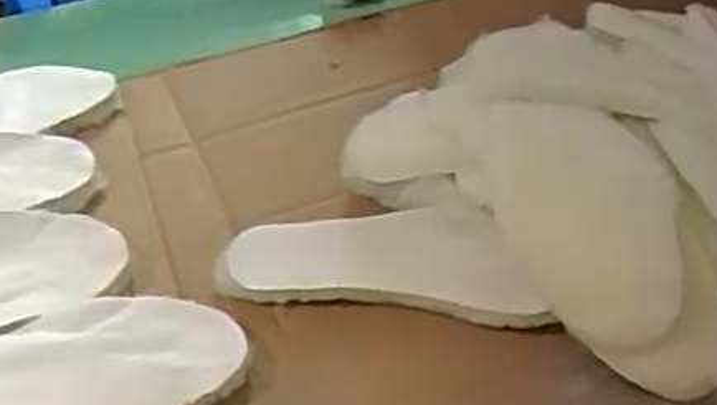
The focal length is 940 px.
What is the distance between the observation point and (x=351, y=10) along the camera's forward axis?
2.916 ft

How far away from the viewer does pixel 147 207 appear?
2.266 feet

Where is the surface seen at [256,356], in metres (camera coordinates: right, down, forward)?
(-0.062, 0.094, 0.575)

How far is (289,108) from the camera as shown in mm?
766

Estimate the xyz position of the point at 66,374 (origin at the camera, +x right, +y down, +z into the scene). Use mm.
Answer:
(-173, 102, 553)

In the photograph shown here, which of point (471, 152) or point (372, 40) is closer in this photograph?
point (471, 152)

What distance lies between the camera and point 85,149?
0.696m

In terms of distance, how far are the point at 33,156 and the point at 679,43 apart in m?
0.463

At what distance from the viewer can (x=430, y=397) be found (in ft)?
1.833

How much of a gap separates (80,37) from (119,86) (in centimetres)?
17.4

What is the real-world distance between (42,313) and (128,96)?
25.4 centimetres

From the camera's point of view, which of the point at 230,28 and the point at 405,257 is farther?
the point at 230,28

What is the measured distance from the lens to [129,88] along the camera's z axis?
0.792m

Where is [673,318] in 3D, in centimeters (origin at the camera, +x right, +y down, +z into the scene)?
(17.8, 6.6, 53.3)

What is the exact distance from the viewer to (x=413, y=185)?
64.3cm

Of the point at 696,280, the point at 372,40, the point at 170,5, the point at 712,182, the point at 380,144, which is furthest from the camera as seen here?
the point at 170,5

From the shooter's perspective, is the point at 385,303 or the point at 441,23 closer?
the point at 385,303

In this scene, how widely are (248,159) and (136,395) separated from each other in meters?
0.240

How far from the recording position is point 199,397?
54.8 centimetres

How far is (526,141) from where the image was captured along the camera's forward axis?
2.000 ft

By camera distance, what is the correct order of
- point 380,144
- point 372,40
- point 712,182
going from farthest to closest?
point 372,40 > point 380,144 > point 712,182

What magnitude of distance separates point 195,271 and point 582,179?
0.260 m

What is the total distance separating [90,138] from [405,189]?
25.5cm
